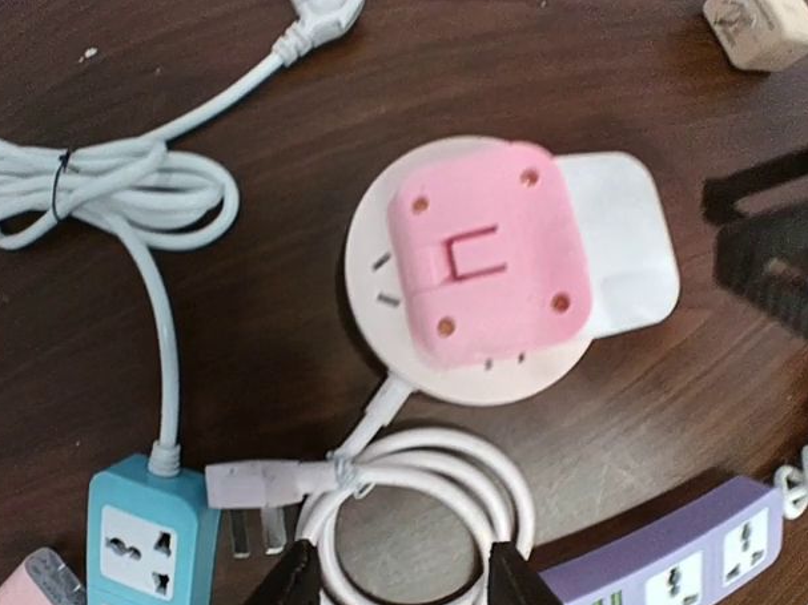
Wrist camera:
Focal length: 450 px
If the gripper's shell got scuffed by the metal prong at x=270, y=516, which side, left or right in the camera's view, would the scuff most likely be on?
Answer: left
Suppose a hand presses on the camera-view left side of the pink plug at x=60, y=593 and shoves it sideways; will the pink plug go toward the gripper or away from the gripper?
Answer: toward the gripper
Suppose this photo were printed on window glass so it reads correctly from indoors. Seen from indoors, is the purple power strip to the left or right of the pink plug?
Answer: right
If this photo were mirrored horizontally, on which side of the gripper would the purple power strip appear, right or left?
Answer: left
Sweeping sideways from the photo's centre, which direction gets you to the edge without ever passing the metal prong, right or left?
Answer: right
